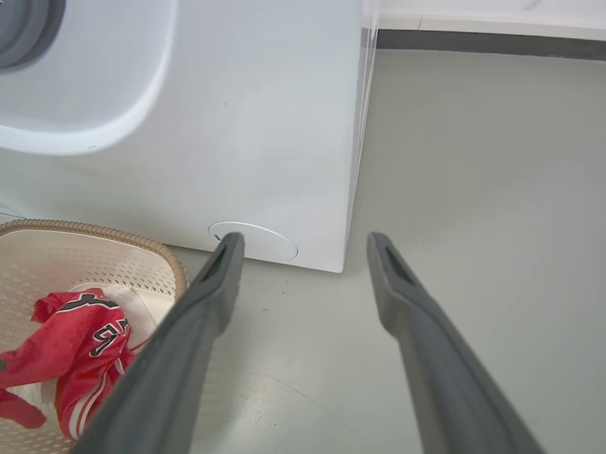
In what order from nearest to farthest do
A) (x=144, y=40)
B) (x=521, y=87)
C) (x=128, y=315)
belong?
(x=144, y=40) → (x=128, y=315) → (x=521, y=87)

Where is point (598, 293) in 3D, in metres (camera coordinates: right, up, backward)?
(0.405, -0.091, -0.413)

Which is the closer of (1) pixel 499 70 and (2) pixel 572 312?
(2) pixel 572 312

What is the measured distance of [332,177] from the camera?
248mm

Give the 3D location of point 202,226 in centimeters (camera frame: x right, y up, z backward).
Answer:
(-12.2, 0.2, -37.7)

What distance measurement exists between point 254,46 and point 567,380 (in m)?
0.492

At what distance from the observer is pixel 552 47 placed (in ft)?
2.120

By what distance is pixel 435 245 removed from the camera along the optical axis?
1.549 feet

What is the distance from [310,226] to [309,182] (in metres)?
0.078

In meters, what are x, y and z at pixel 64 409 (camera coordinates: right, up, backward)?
(-0.265, -0.204, -0.332)

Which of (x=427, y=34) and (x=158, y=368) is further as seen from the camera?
(x=427, y=34)

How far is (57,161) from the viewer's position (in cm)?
31.0

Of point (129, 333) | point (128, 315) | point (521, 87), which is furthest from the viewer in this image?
point (521, 87)

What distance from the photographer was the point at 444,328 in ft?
0.244

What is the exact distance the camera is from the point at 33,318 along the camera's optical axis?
428 mm

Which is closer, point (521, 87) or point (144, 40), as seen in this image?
point (144, 40)

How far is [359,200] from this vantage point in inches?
20.57

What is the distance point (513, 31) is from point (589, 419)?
704mm

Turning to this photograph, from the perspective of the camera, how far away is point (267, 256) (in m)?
0.424

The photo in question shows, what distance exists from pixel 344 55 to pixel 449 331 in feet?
0.466

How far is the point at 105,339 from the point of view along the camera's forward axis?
0.370 m

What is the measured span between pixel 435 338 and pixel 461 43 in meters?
0.824

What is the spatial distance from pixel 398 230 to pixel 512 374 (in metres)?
0.236
